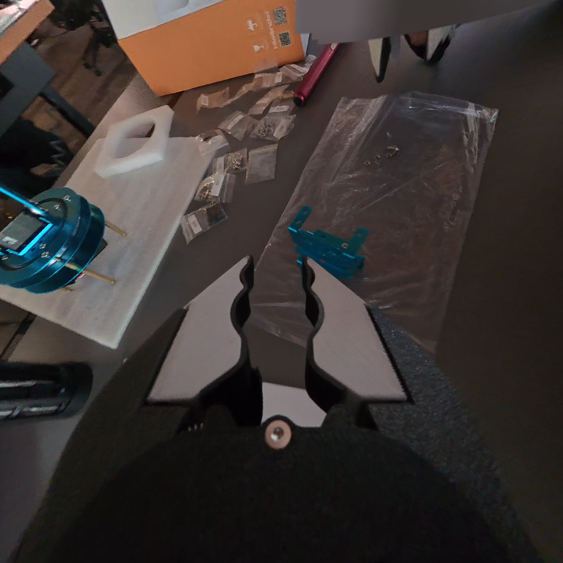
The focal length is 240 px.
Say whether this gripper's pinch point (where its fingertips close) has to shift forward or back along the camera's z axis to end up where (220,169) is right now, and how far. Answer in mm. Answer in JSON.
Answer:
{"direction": "forward", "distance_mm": 169}

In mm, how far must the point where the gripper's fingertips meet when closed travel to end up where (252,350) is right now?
109

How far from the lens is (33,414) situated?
0.701 ft

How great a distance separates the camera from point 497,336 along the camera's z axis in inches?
6.93

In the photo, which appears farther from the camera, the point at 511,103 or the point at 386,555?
the point at 511,103

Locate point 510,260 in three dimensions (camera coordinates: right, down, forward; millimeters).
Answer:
(186, -17, 191)

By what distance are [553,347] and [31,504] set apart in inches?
18.11

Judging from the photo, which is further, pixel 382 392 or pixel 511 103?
pixel 511 103

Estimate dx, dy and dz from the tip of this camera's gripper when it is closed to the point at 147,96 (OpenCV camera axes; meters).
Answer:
(-0.260, -0.347, 0.308)

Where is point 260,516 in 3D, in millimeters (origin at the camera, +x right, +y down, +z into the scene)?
(-4, 40, 41)

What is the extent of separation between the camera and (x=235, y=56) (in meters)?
0.368

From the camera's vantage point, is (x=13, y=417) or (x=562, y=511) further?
(x=13, y=417)

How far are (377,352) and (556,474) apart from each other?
179 mm

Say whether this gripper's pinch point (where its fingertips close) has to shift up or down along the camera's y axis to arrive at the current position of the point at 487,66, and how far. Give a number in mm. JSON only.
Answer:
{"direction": "up", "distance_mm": 228}

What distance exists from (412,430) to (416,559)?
0.075 feet

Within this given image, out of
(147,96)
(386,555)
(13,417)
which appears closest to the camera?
(386,555)

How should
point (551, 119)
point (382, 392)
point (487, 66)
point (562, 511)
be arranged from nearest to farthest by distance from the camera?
point (382, 392), point (562, 511), point (551, 119), point (487, 66)

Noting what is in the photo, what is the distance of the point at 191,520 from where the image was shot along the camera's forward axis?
0.040 meters

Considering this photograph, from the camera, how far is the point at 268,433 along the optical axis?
0.052 meters

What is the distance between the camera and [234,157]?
32.2cm

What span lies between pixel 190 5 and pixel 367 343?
1.986ft

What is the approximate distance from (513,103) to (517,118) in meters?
0.022

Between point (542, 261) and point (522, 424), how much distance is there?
123mm

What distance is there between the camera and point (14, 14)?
2.445 feet

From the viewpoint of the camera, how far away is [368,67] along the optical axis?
0.320 meters

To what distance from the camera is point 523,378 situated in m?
0.163

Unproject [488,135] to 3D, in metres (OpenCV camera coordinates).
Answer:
(0.207, -0.146, 0.236)
